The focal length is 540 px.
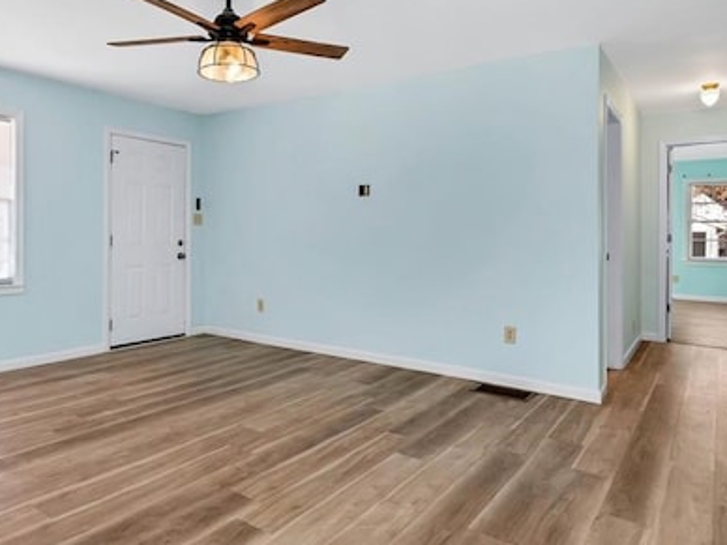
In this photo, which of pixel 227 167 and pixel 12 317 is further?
pixel 227 167

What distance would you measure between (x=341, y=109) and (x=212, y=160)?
1744 millimetres

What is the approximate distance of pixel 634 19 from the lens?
3481mm

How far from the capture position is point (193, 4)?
2.92 meters

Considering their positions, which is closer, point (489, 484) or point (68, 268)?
point (489, 484)

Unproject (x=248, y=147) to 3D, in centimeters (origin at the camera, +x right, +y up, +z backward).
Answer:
(-126, 136, -566)

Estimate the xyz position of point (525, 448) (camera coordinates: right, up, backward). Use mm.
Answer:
(863, -957, -3253)

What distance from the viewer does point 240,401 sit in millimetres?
3799

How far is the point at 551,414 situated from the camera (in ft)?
12.6

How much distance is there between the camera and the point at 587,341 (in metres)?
4.11

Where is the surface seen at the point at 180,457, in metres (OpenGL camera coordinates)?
(-0.98, -0.97, -2.85)

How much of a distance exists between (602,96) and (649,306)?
3287 millimetres

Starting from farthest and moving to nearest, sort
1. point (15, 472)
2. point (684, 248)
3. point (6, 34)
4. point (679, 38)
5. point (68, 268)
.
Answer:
point (684, 248) > point (68, 268) > point (679, 38) > point (6, 34) > point (15, 472)

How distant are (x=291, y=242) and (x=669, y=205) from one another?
4.30 m

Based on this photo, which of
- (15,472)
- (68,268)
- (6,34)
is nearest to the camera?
(15,472)

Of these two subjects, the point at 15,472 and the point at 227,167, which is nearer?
the point at 15,472

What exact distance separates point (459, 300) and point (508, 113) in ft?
4.99

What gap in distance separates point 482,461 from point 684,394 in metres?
2.28

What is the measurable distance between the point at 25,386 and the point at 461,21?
402 cm

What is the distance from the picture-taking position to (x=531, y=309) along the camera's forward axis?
4.31 metres

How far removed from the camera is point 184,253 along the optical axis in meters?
5.87

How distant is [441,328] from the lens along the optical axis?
4695 mm

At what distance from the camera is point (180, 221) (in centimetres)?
581
